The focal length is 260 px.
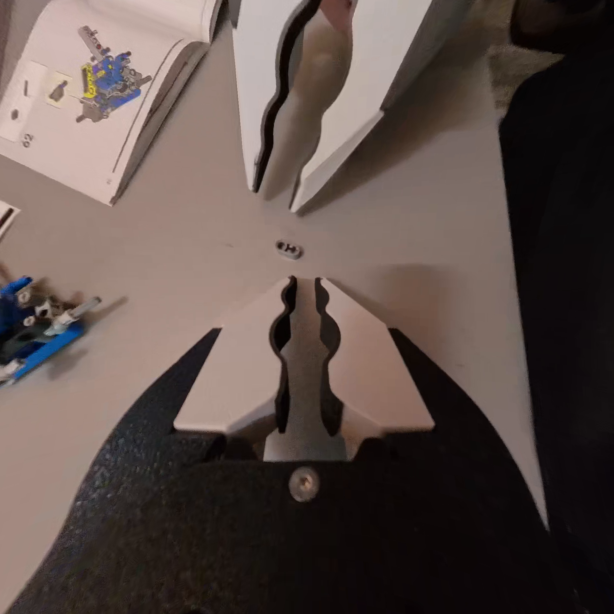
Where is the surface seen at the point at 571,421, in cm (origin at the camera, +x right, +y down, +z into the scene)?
(13.1, 5.7, 12.8)

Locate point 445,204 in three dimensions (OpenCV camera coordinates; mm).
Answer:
(88, -65, 164)

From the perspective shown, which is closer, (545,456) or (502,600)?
(502,600)

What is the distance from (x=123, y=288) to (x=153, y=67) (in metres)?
0.142

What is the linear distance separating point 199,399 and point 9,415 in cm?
16.8

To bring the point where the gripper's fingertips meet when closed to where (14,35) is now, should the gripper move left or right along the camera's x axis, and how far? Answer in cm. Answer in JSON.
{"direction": "left", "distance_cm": 21.3}

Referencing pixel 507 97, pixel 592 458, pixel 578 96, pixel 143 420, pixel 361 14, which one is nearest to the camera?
pixel 143 420

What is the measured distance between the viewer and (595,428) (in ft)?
0.393

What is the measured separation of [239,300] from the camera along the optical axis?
158 millimetres

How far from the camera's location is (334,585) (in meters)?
0.039

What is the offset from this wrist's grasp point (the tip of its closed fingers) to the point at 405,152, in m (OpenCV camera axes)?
(0.065, -0.087, 0.017)

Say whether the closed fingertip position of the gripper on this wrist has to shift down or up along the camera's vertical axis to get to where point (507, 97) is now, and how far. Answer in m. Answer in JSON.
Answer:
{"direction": "up", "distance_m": 0.127}

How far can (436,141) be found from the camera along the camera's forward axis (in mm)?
170

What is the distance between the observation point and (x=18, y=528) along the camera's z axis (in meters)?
0.141

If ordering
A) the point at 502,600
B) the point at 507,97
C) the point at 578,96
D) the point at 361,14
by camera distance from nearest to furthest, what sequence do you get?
the point at 502,600 < the point at 361,14 < the point at 578,96 < the point at 507,97

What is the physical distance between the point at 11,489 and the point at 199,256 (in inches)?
6.53

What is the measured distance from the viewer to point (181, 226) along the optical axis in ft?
0.543

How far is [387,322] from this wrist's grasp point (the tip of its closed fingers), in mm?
54

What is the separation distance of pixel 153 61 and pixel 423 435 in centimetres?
24.9

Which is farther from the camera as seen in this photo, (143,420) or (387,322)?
(387,322)

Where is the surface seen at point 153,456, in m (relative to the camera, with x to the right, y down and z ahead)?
(-0.034, 0.034, 0.058)

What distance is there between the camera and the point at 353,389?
0.074 m

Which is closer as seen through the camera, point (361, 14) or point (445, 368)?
point (361, 14)

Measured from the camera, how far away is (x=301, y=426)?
0.481 ft

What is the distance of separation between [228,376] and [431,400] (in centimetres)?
5.8

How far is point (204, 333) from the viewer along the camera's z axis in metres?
0.155

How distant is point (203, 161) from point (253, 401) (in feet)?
0.551
